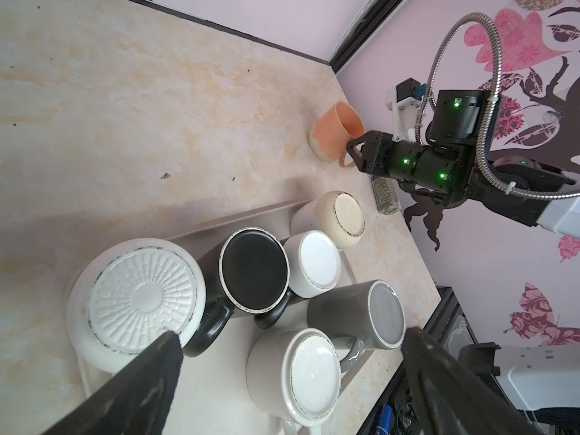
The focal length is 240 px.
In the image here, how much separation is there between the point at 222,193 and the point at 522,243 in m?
0.687

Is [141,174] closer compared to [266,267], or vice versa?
[266,267]

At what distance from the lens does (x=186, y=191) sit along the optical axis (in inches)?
12.98

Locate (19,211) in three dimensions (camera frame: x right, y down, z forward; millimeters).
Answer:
(-252, -5, 228)

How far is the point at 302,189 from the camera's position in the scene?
1.541 feet

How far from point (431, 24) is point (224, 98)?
57.0 centimetres

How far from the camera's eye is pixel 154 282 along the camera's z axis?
196mm

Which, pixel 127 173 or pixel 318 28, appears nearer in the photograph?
pixel 127 173

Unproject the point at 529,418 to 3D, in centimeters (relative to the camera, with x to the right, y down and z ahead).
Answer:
(32.6, 25.6, 34.1)

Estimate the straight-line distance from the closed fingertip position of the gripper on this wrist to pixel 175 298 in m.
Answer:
0.141

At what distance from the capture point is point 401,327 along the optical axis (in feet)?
1.051

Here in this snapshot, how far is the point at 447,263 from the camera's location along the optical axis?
27.35 inches

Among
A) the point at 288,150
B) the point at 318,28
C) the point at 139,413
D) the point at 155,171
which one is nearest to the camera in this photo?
the point at 139,413

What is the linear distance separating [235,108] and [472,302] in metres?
0.758

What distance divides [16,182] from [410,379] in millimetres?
349

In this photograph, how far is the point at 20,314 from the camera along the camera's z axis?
0.688 feet

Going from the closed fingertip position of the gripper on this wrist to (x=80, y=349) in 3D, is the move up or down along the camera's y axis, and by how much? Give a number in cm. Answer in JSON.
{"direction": "down", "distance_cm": 3.4}

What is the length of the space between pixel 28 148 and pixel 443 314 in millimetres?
805

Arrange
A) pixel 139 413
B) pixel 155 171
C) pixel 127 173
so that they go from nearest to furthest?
pixel 139 413
pixel 127 173
pixel 155 171

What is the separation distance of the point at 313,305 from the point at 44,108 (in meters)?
0.403

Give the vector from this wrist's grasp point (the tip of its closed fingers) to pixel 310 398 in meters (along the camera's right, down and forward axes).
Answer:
(0.021, 0.121, 0.153)

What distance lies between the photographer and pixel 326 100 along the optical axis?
2.112 feet

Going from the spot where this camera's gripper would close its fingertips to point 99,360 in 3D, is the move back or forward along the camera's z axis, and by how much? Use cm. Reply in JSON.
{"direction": "forward", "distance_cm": 7.0}

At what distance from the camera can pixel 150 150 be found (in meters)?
0.319

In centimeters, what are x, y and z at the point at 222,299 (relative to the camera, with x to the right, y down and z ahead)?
(-6.1, 6.8, 22.3)

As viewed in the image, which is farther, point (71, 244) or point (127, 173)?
point (127, 173)

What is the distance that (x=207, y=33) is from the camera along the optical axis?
0.457 meters
